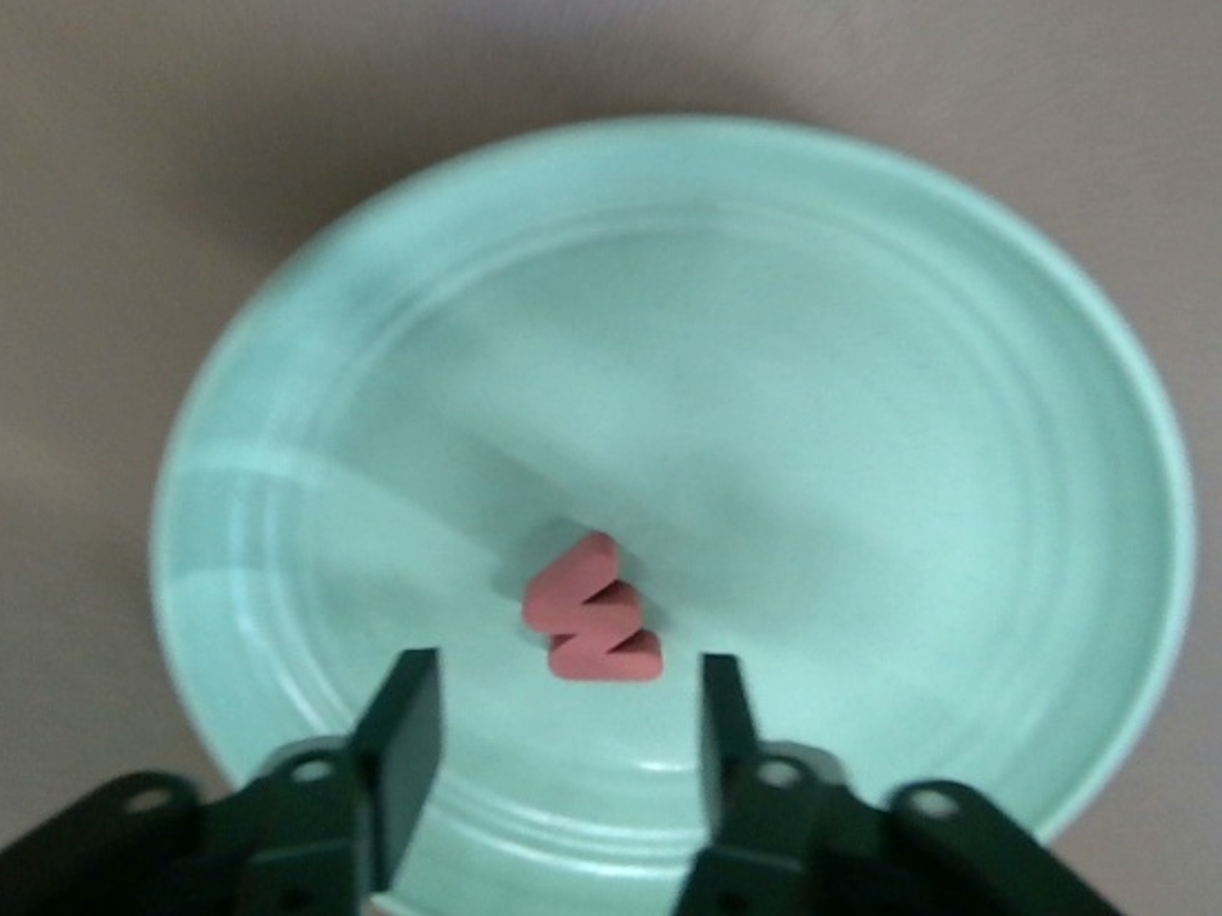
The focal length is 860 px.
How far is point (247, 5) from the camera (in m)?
0.15
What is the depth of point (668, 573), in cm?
18.8
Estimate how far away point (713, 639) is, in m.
0.20
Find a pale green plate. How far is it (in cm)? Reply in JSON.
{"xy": [874, 444], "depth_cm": 17.6}
